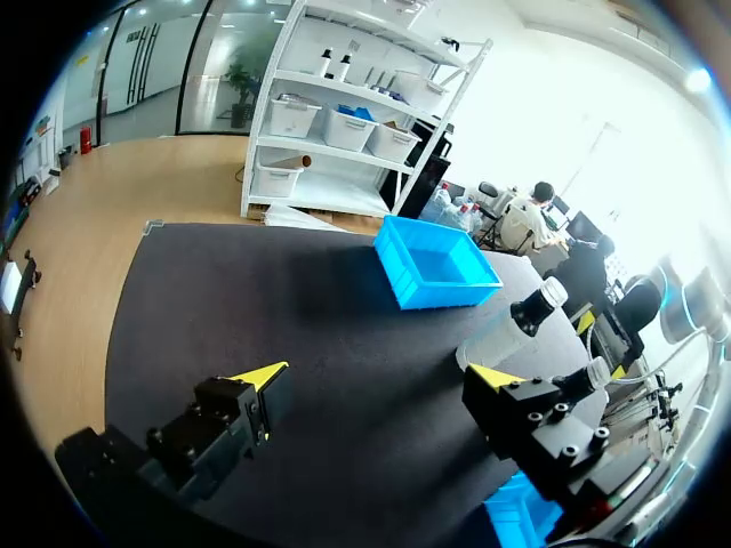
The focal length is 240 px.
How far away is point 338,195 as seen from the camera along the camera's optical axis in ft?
5.585

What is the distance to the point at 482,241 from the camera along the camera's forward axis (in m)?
2.226

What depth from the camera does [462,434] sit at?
27.4 centimetres

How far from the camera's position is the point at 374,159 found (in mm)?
1376

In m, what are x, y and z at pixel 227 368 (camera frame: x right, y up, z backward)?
(-0.168, -0.101, -0.221)

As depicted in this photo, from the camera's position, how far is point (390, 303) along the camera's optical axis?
394mm

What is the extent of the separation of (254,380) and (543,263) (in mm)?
2382

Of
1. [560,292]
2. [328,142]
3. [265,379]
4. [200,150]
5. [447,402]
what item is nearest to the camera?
[265,379]

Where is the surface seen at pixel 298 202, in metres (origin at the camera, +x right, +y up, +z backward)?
(-0.513, 0.503, -1.482)

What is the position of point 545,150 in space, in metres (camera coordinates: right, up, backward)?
(2.031, 1.544, -2.047)

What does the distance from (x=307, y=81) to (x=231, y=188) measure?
108.7 cm

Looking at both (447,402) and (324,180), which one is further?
(324,180)

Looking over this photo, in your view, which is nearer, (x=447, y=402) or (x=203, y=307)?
(x=203, y=307)

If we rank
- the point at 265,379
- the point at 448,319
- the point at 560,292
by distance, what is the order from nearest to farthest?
the point at 265,379 → the point at 560,292 → the point at 448,319

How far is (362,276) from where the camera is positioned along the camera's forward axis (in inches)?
16.04

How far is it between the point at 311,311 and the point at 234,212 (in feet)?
5.010

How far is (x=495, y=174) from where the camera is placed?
2283 mm

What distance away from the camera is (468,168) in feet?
7.228

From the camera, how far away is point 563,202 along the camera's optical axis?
2.094 meters

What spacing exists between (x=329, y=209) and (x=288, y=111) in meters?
0.749

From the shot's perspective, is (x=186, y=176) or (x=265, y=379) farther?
(x=186, y=176)

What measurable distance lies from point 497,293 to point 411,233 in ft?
0.933

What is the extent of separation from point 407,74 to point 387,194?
3.383 feet
